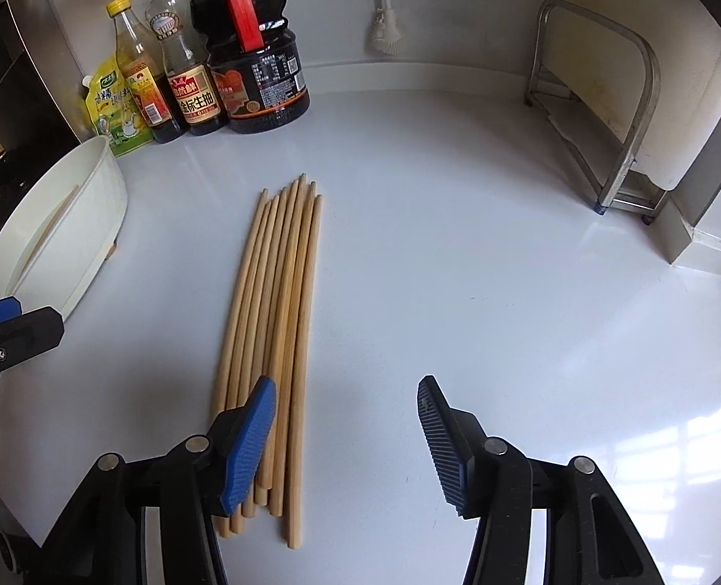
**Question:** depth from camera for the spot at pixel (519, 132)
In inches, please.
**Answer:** Somewhere near 11.1 inches.

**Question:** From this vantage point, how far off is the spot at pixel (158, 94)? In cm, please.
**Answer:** It's about 28.4 centimeters away.

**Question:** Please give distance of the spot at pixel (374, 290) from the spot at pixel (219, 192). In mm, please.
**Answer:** My estimate is 183 millimeters.

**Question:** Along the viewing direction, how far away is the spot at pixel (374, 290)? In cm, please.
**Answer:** 19.3 centimeters or so.

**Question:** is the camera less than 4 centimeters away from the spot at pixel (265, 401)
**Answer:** no

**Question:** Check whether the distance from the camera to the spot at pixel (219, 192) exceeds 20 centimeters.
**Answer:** yes

